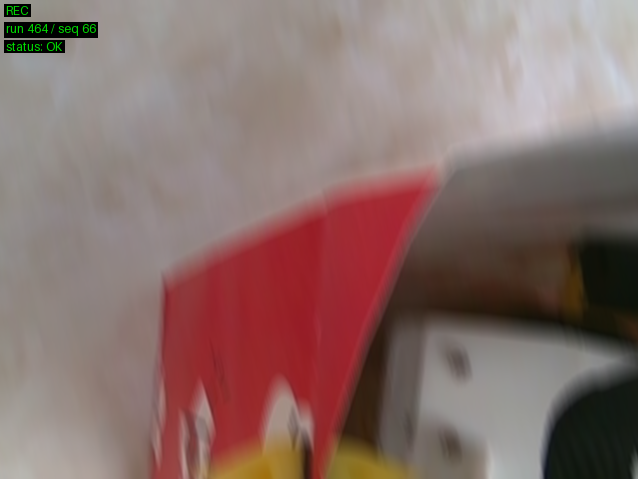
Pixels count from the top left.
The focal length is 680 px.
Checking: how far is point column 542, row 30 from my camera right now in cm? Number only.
42

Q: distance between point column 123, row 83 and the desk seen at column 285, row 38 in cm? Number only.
9

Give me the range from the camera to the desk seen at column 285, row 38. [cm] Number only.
36

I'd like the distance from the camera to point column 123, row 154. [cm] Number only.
32

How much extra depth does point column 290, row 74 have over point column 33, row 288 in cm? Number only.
6

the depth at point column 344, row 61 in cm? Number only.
37

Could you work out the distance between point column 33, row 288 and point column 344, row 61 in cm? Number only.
20

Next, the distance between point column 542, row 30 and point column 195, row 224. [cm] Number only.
25

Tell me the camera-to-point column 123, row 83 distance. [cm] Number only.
33

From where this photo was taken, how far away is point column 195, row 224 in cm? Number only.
33

